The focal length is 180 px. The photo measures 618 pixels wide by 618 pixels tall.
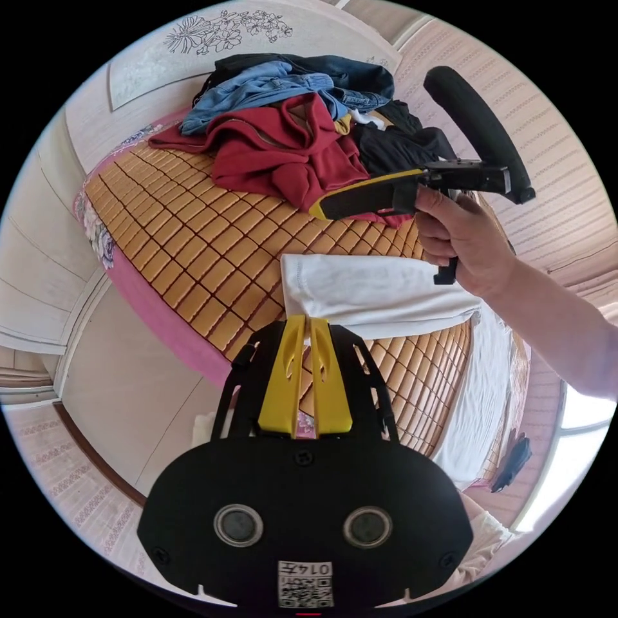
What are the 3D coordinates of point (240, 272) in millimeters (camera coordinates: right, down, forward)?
(-85, -49, 200)

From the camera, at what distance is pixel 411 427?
0.24 metres

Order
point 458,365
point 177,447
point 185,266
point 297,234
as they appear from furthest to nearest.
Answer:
1. point 177,447
2. point 458,365
3. point 297,234
4. point 185,266

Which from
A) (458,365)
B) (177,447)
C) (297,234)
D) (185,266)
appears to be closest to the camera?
(185,266)

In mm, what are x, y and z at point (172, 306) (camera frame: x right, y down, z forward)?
(-158, -9, 169)

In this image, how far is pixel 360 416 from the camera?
62mm

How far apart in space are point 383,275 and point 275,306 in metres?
0.17

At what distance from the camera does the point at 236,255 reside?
202 millimetres

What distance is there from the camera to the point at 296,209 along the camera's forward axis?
242 millimetres

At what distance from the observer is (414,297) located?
0.913 ft

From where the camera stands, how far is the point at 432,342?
0.28m

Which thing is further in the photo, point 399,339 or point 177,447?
point 177,447

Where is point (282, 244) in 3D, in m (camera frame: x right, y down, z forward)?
(-0.038, -0.090, 0.224)

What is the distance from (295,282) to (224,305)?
0.285 ft

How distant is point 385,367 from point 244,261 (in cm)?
23.7

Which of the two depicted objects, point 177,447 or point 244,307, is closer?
point 244,307

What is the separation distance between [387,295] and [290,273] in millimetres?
149

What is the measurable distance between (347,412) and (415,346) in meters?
0.26

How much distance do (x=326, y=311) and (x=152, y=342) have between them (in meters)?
0.78

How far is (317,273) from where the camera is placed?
23.1 centimetres

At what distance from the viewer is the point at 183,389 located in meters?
0.58
